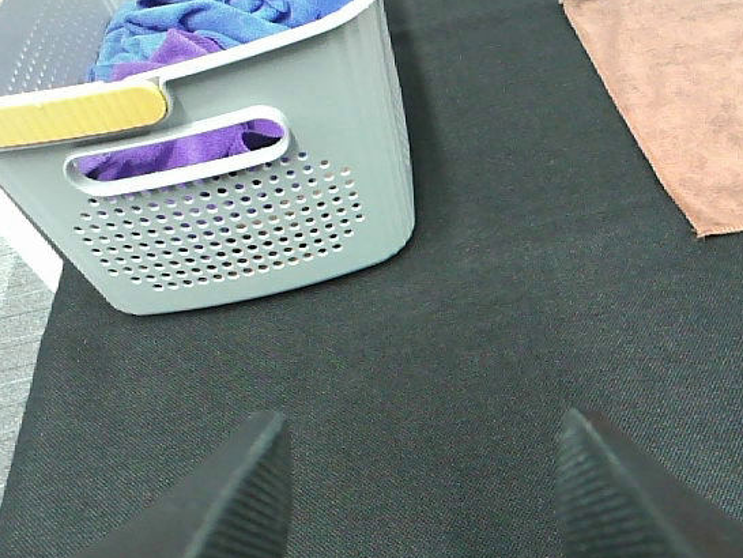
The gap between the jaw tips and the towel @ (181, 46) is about 40 cm.
